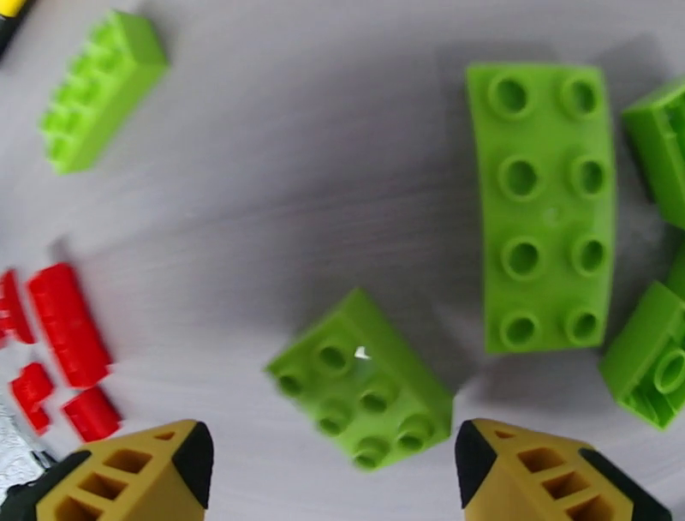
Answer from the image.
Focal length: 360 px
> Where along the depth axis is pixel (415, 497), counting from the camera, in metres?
Maybe 0.120 metres.
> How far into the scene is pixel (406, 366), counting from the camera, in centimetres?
Estimated at 9.2 centimetres.
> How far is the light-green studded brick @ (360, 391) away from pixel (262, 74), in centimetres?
Just about 9.0 centimetres.
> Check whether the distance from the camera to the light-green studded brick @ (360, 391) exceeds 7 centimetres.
yes
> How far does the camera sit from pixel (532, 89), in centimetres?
I'd estimate 5.5 centimetres.
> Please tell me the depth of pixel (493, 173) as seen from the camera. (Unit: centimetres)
Somewhere near 6.5 centimetres.
